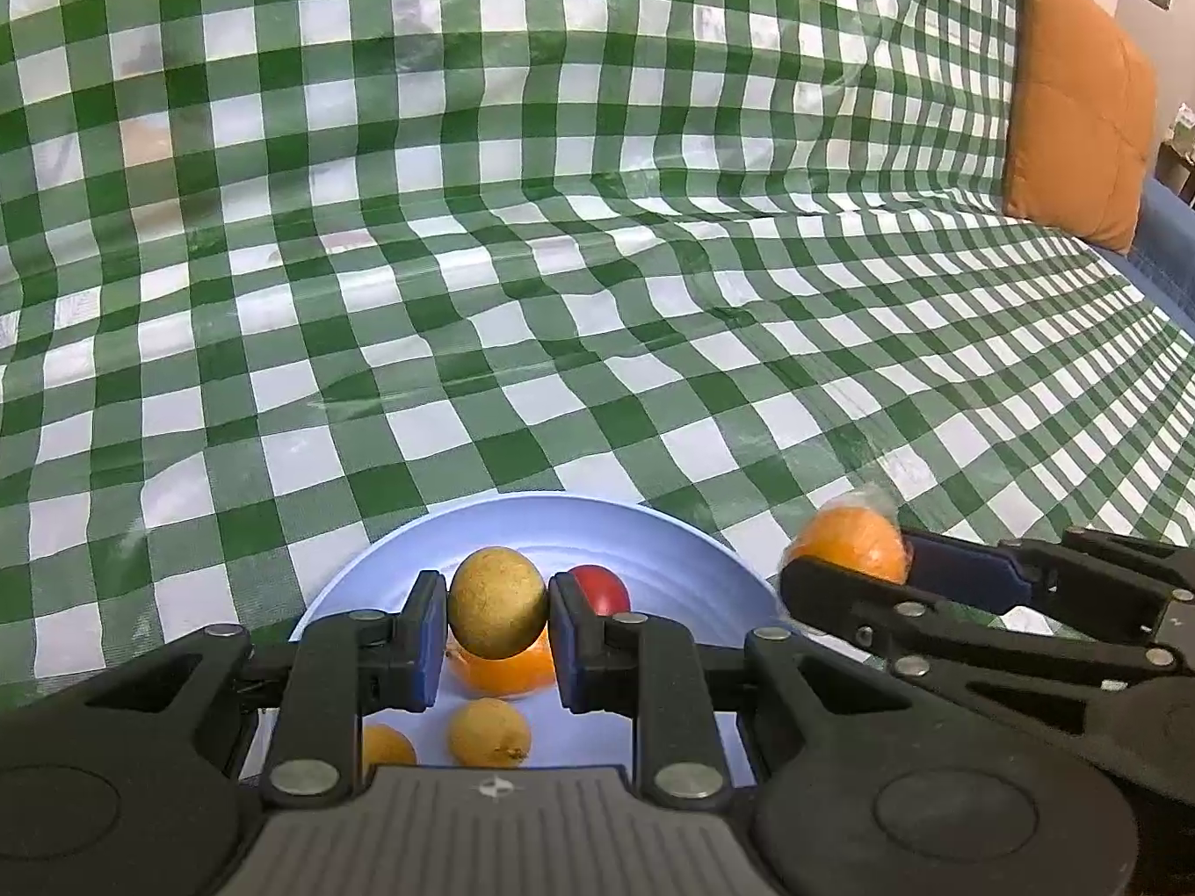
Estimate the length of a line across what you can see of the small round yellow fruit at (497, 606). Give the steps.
Physical size ≈ 2.5 cm
Opposite edges: (497, 547), (497, 659)
Size in the image = 659 − 547 = 112 px
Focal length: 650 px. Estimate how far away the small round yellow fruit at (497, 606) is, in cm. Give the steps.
Depth = focal length × physical size ÷ size in the image = 650 × 2.5 ÷ 112 = 14.5 cm
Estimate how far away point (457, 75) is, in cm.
39.9
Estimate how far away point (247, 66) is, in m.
0.341
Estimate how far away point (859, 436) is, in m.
0.334
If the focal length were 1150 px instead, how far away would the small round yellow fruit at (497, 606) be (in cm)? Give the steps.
Depth = focal length × physical size ÷ size in the image = 1150 × 2.5 ÷ 112 = 25.7 cm
